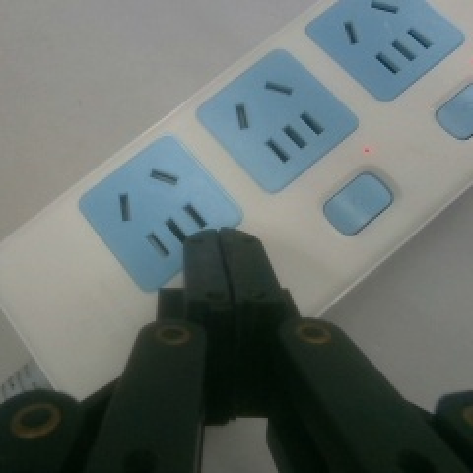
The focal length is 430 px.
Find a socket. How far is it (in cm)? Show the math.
Location: (274, 117)
Edge pixels: (238, 76), (316, 160)
Apparent size = sqrt((316 - 238)^2 + (160 - 76)^2) = 115 px
True size ≈ 3.3 cm
Distance from the camera = focal length * true size / apparent size = 430 * 3.3 / 115 = 12.3 cm
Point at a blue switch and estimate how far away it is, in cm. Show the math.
Location: (353, 207)
Edge pixels: (343, 187), (372, 220)
Apparent size = sqrt((372 - 343)^2 + (220 - 187)^2) = 44 px
True size ≈ 1.1 cm
Distance from the camera = focal length * true size / apparent size = 430 * 1.1 / 44 = 10.8 cm
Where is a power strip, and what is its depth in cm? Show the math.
Location: (345, 131)
Edge pixels: (207, 87), (354, 282)
Apparent size = sqrt((354 - 207)^2 + (282 - 87)^2) = 244 px
True size ≈ 6.8 cm
Distance from the camera = focal length * true size / apparent size = 430 * 6.8 / 244 = 12.0 cm
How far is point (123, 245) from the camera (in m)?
0.114
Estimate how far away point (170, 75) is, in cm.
16.0
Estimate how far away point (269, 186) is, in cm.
11.6
